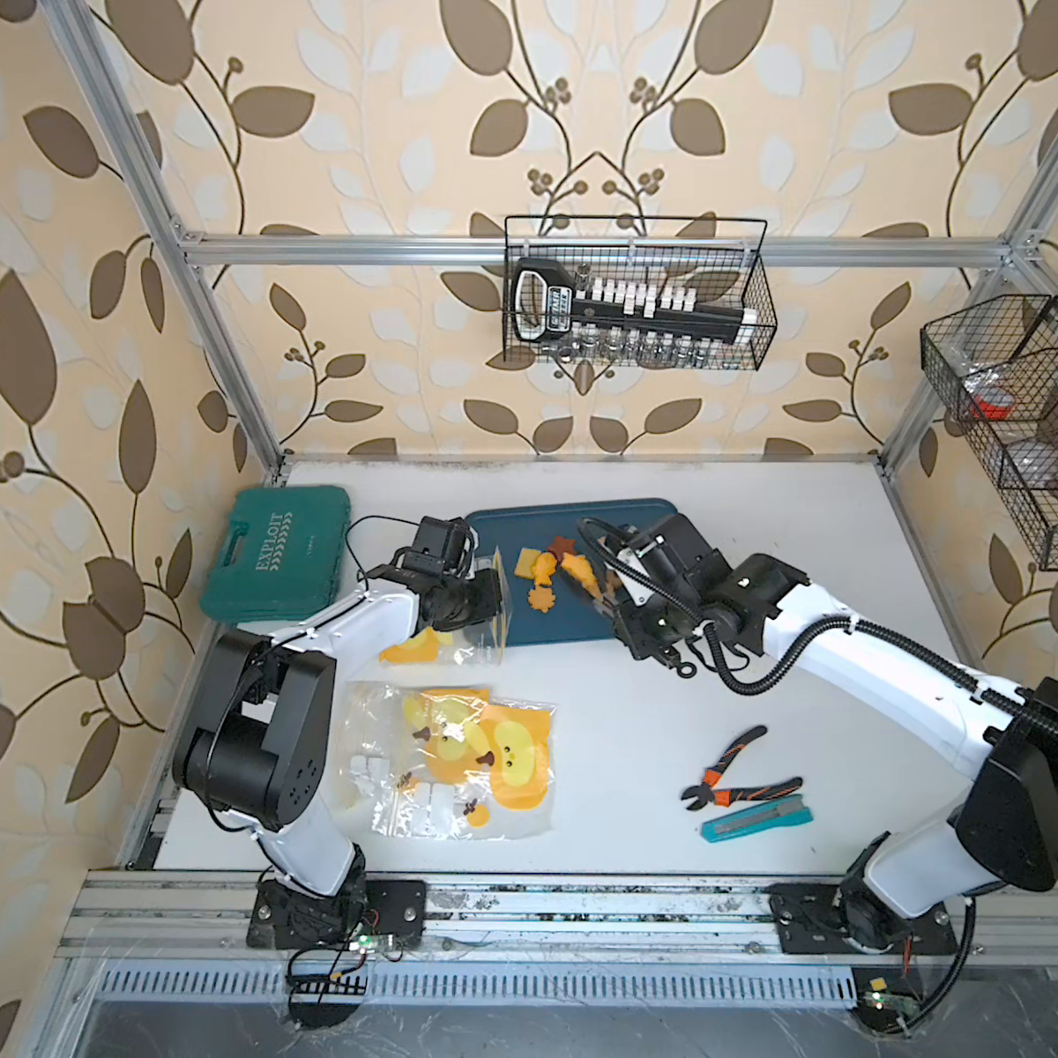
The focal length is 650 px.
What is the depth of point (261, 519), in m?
1.08
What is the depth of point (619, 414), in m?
1.19
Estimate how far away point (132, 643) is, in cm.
86.5
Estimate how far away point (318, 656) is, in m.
0.51
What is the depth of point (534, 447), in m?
1.26
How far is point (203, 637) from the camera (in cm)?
105.0
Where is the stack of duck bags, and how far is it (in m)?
(441, 763), 0.854 m
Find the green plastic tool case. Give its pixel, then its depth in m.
(283, 548), 1.036 m
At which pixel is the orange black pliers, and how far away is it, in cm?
(709, 792), 83.9 cm
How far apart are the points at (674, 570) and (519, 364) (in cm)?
61.8
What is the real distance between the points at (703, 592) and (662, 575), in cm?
4.2
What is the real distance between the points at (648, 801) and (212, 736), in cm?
55.9
